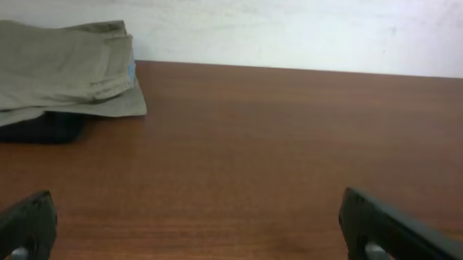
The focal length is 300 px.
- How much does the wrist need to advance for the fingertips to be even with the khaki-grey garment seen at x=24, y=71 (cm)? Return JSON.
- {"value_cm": 32.4}
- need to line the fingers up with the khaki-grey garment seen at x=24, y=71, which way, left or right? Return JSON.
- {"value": "left"}
